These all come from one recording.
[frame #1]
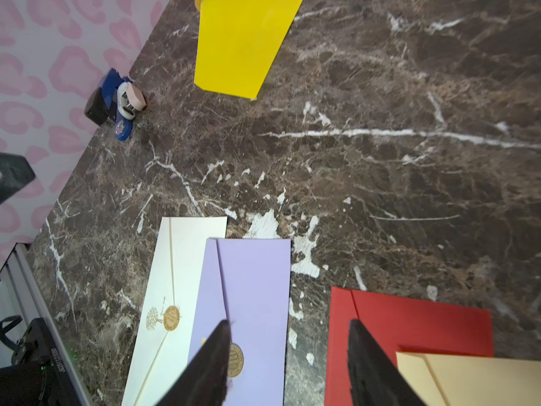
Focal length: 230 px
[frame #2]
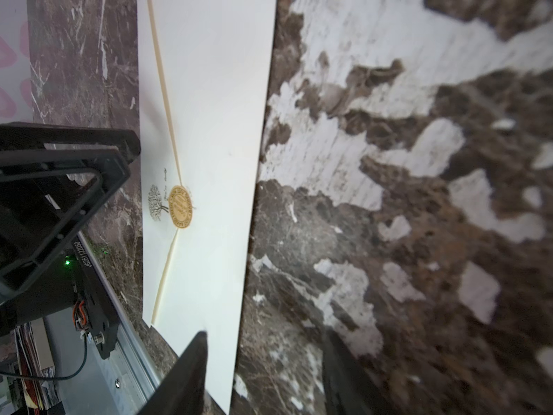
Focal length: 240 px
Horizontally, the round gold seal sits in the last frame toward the left.
